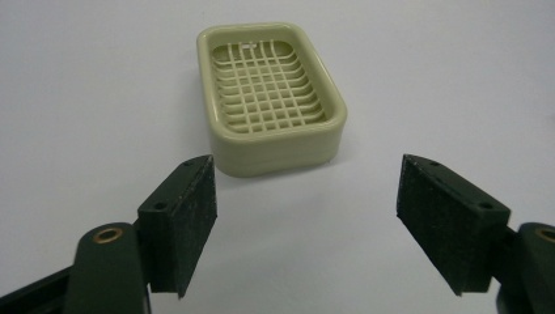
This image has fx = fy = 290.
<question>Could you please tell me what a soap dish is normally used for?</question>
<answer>Holding a bar of soap.</answer>
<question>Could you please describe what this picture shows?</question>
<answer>A pale green, rounded rectangular dish with a grid-like inside sits on a plain whitish surface, with two dark gripper fingers in the foreground.</answer>
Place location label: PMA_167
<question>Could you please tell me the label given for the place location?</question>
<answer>The place location label is PMA_167.</answer>
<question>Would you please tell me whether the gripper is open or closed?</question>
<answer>The gripper is open.</answer>
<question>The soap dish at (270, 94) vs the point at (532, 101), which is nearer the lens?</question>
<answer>The soap dish at (270, 94)</answer>
